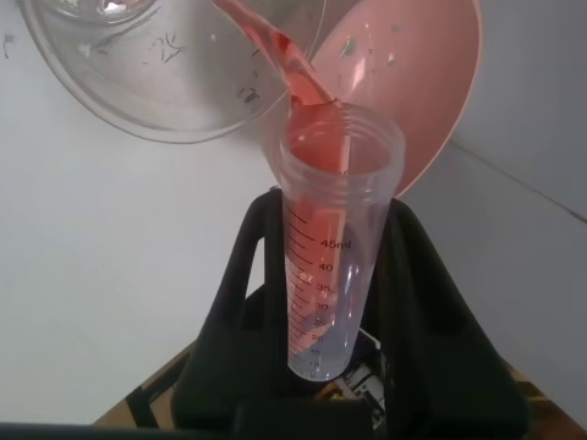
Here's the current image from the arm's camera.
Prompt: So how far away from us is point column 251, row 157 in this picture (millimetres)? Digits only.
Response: 282

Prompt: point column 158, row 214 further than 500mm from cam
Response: No.

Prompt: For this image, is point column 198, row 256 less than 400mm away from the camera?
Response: Yes.

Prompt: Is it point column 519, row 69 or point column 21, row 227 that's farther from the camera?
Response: point column 519, row 69

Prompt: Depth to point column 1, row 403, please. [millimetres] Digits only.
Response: 278

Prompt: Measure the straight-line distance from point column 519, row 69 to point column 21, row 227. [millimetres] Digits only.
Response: 347

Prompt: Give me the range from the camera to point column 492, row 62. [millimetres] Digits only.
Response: 312

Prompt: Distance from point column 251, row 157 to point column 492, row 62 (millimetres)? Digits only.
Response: 206

